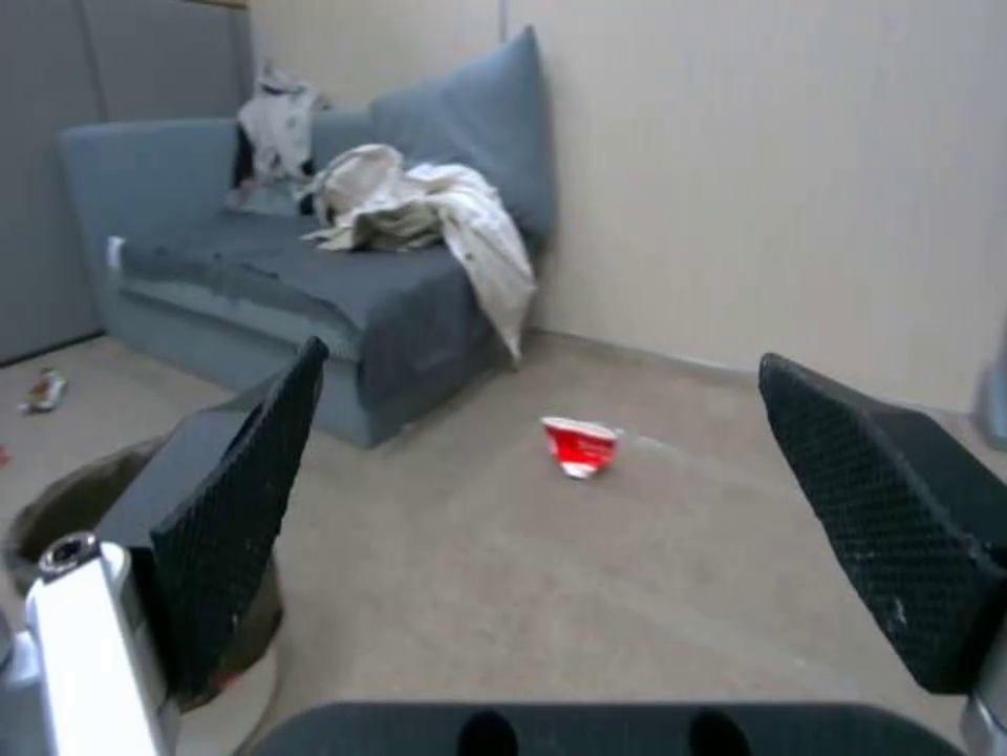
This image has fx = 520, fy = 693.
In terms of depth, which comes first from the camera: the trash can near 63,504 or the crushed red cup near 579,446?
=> trash can
